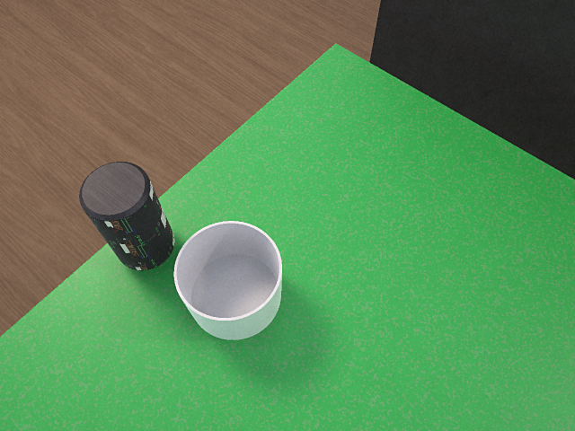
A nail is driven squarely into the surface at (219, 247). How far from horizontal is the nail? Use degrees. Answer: around 2°
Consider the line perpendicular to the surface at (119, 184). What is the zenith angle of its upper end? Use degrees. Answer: around 0°
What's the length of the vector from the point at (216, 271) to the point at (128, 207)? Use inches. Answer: around 5.4 inches
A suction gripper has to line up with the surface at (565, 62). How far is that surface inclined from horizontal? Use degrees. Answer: around 90°
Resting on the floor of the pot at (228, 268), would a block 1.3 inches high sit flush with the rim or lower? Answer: yep
